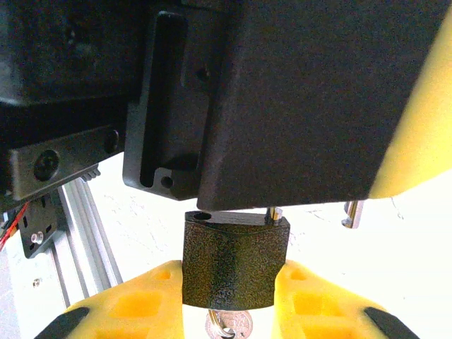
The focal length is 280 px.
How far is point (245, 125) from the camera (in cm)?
5.2
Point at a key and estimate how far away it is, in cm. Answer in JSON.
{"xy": [227, 325], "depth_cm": 9.7}
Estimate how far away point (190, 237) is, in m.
0.083
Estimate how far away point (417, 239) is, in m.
0.149
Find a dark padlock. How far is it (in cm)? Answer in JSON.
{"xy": [236, 251], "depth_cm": 8.0}
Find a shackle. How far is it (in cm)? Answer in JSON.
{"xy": [273, 212], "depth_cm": 8.7}
